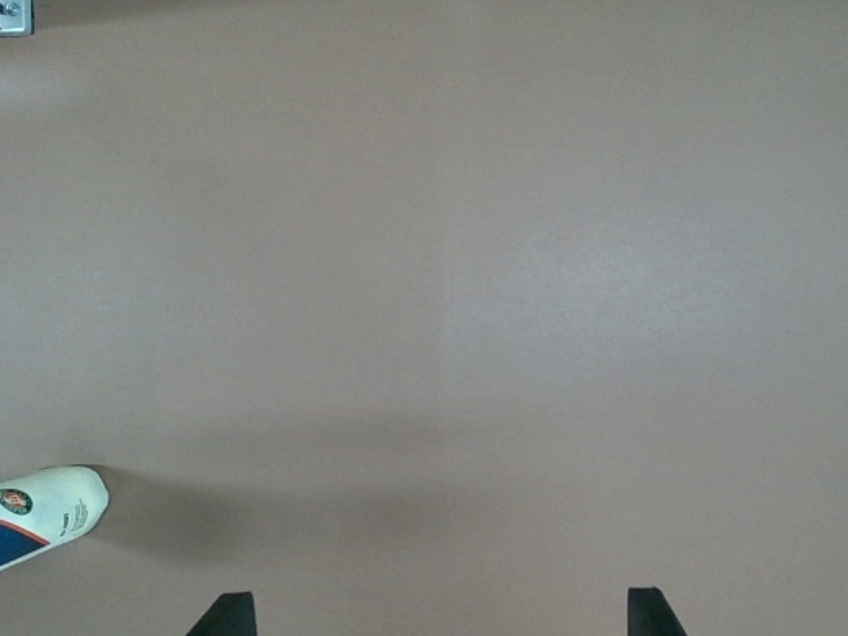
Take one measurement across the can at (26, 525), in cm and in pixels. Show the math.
Real size ≈ 6.3 cm
Opposite edges: (7, 481), (39, 553)
Size in the image = √((39 − 7)² + (553 − 481)²) = 79 px
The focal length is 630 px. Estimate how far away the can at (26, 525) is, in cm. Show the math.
Distance = focal length × real size ÷ size in the image = 630 × 6.3 ÷ 79 = 50.2 cm
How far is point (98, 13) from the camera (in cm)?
61.7
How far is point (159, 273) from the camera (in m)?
0.627
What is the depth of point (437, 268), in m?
0.619
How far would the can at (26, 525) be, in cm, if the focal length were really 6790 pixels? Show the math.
Distance = focal length × real size ÷ size in the image = 6790 × 6.3 ÷ 79 = 541.5 cm
